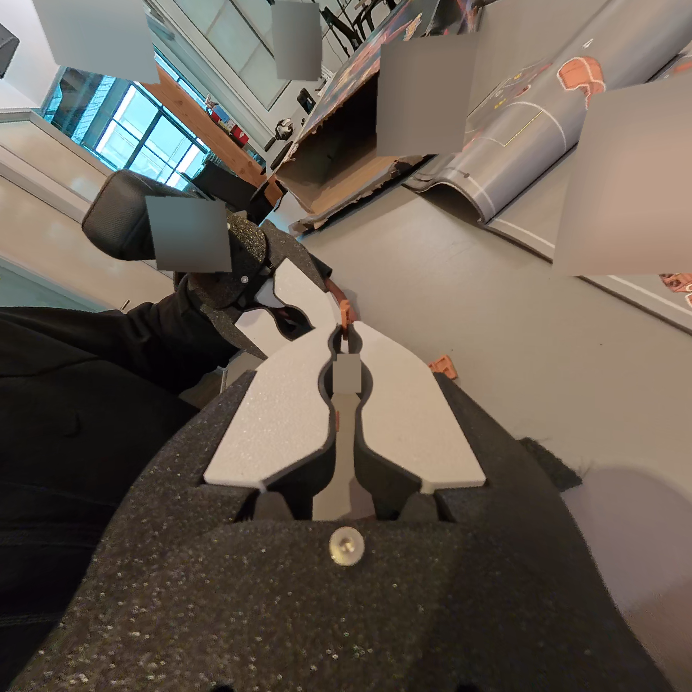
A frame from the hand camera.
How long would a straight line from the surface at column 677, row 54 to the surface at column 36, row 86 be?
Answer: The Euclidean distance from the surface at column 677, row 54 to the surface at column 36, row 86 measures 501.7 cm.
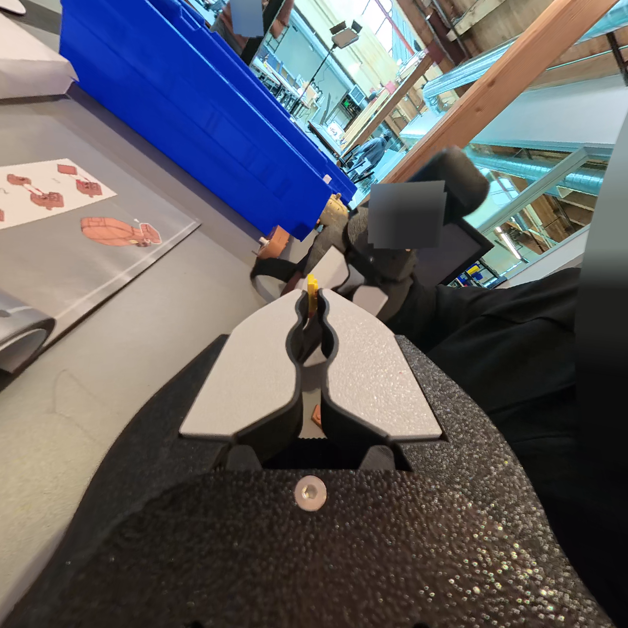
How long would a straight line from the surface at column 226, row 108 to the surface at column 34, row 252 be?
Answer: The Euclidean distance from the surface at column 226, row 108 to the surface at column 34, row 252 measures 21.7 cm.
